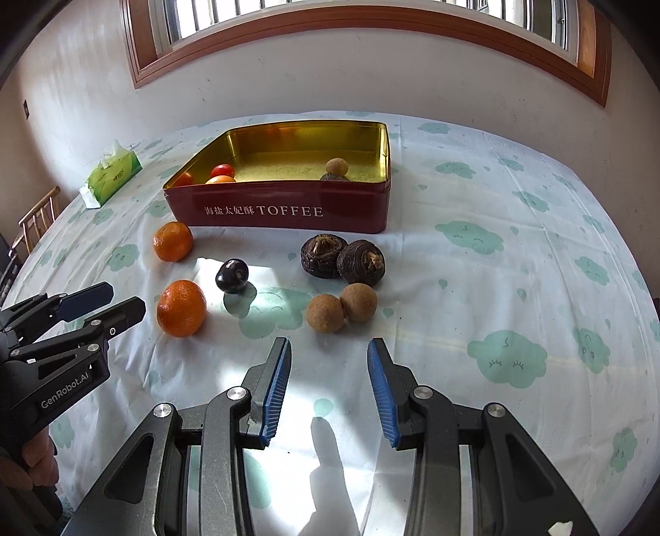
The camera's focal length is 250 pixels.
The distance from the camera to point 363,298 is 15.7 cm.
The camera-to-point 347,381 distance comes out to 14.4 cm.
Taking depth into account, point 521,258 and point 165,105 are 107.5 cm apart.
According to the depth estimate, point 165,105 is 61.3 cm from the camera.
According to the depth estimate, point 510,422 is 5.4 cm from the camera.
